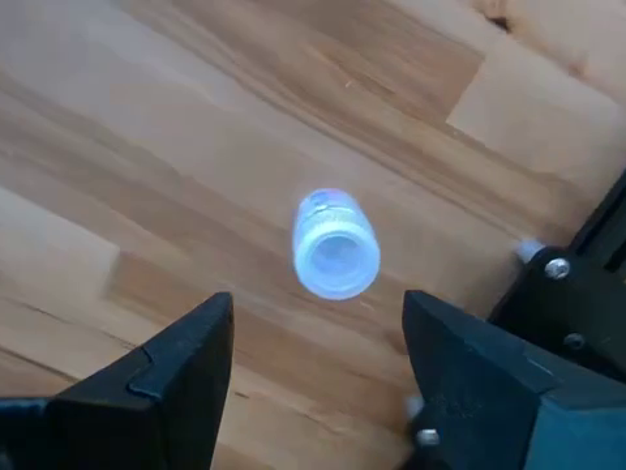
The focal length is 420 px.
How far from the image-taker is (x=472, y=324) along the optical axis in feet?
0.287

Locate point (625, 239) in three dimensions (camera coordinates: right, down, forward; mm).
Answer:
(152, 2, 216)

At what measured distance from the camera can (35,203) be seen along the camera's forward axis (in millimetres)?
208

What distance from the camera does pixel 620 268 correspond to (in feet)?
0.713

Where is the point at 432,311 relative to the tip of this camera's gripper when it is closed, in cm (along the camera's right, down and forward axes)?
(2.3, -0.2, -1.6)

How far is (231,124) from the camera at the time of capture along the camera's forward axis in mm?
203

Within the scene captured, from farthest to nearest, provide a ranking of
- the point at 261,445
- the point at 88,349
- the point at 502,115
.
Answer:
1. the point at 261,445
2. the point at 88,349
3. the point at 502,115

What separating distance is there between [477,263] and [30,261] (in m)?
0.239

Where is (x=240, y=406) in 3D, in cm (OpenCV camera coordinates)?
(-4.3, 10.2, 24.9)

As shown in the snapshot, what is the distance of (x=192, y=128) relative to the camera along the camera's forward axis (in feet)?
0.663

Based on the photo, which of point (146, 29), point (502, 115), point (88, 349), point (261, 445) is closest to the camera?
point (146, 29)

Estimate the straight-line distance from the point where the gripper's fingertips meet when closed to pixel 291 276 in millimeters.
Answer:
118

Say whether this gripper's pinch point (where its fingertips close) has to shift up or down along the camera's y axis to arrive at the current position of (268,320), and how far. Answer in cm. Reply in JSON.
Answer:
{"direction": "down", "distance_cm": 2.8}

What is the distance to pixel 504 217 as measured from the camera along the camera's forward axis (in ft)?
0.733

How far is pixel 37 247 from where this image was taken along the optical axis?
0.215m

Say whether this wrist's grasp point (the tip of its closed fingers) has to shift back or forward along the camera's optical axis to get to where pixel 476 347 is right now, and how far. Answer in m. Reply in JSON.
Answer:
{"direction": "back", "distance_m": 0.033}

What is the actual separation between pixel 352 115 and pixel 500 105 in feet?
0.230

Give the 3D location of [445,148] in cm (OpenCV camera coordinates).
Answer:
(6.4, -4.2, 21.2)

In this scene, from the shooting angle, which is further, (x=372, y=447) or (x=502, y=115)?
(x=372, y=447)

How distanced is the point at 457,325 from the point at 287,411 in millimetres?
192

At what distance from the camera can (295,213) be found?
0.712 ft

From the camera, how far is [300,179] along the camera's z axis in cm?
21.2

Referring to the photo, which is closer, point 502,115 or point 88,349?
point 502,115

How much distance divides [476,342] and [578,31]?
0.188 m

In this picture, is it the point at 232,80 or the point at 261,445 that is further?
the point at 261,445

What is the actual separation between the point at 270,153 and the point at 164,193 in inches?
2.26

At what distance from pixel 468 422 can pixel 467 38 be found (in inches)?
6.95
